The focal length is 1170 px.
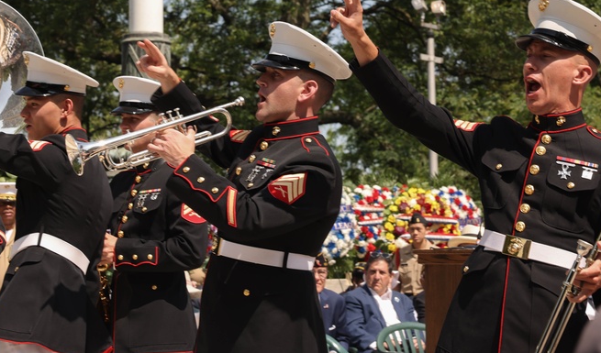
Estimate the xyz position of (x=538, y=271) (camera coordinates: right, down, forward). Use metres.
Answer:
(0.84, 0.34, 4.13)

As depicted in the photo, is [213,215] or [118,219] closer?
[213,215]

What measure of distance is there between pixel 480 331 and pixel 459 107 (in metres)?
19.5

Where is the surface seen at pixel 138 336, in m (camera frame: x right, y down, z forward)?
(-0.80, 0.79, 5.78)

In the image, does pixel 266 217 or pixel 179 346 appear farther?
pixel 179 346

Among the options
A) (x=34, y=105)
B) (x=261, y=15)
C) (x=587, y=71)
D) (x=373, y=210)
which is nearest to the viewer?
(x=587, y=71)

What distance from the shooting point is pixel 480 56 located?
2419 cm

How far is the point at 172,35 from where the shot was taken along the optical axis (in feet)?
73.6

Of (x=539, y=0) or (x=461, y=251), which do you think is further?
(x=461, y=251)

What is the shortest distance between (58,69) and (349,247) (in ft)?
26.2

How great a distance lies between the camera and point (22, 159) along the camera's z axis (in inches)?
201

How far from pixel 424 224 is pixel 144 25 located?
478 centimetres

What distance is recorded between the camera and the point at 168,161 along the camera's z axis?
462 cm

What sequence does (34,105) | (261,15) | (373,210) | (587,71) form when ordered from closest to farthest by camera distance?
(587,71) < (34,105) < (373,210) < (261,15)

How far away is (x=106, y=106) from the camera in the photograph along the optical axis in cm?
2315

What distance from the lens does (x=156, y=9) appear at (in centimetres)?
868

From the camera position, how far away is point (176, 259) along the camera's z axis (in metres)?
5.78

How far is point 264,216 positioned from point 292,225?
144mm

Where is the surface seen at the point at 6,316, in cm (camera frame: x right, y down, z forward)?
(-129, 62, 515)

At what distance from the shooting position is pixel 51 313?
5.26m

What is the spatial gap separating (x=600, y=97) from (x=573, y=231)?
2226 centimetres

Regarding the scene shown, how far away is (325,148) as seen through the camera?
4856 millimetres

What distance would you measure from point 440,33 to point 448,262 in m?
18.4
